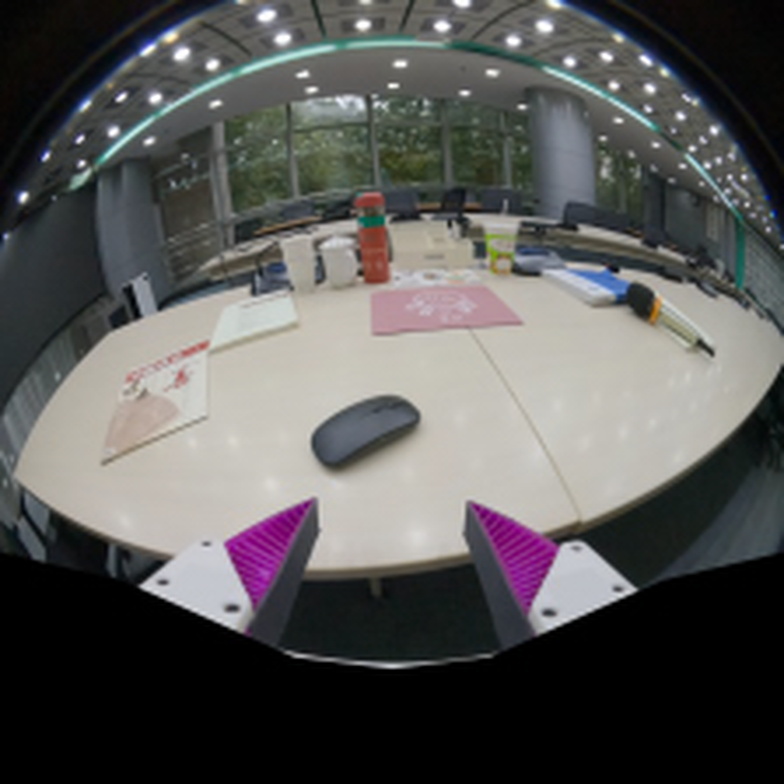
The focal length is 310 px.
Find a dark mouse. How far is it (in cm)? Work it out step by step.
Pixel: (355, 432)
Edges: (317, 450), (411, 403)
Size in pixels = √((411 − 317)² + (450 − 403)²) = 105 px
True size ≈ 10.4 cm
Depth = focal length × true size ÷ size in pixels = 310 × 10.4 ÷ 105 = 30.7 cm
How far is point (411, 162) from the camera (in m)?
4.278
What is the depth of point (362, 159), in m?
4.104
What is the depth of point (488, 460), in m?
0.268
